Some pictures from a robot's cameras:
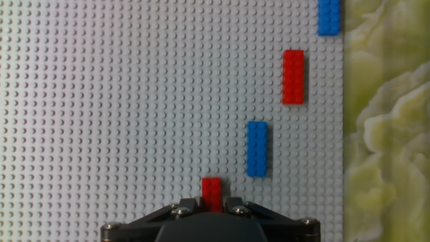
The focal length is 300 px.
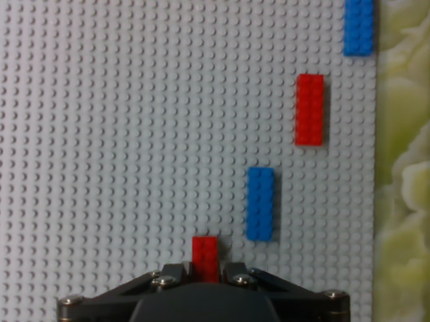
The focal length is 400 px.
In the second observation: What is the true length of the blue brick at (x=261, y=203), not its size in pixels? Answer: 47 mm
